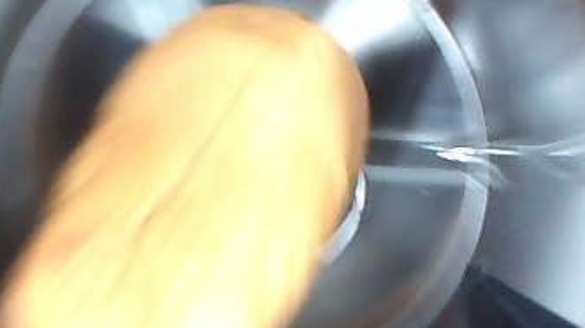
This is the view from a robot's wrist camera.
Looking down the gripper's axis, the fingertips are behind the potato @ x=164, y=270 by 1.7 centimeters.
